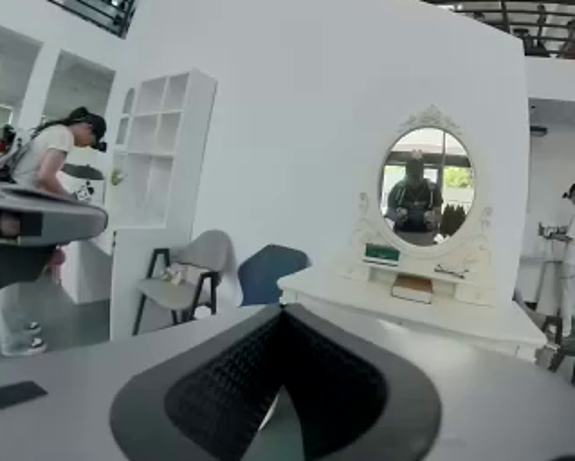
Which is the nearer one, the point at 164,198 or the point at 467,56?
the point at 467,56

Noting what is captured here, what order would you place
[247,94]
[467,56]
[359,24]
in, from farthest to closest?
[247,94] > [359,24] > [467,56]

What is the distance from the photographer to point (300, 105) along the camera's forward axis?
4.893 feet

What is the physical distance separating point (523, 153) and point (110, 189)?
2816mm

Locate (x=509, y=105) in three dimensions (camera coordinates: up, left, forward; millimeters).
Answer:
(531, -1043, 963)

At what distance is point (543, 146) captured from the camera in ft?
7.81

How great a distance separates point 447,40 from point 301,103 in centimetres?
89.5

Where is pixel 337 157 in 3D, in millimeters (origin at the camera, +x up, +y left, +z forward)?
(383, -271, 1398)

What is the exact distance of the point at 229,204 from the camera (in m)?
1.80

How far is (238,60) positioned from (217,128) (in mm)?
545

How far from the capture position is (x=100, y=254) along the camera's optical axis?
6.764ft

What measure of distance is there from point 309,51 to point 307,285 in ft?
4.47

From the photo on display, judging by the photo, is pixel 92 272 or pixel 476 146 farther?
pixel 92 272

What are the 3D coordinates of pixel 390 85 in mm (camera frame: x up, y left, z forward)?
(736, -543, 1225)

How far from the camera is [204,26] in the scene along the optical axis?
191.1cm

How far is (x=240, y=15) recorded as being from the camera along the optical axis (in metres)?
1.71

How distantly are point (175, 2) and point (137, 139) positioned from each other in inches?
66.08

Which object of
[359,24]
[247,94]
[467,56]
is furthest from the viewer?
[247,94]

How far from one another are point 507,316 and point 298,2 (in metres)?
2.13

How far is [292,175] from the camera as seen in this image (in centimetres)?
154.8

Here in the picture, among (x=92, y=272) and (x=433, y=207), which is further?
(x=92, y=272)

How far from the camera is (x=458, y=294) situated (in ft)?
3.46

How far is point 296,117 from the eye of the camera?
151.2 cm
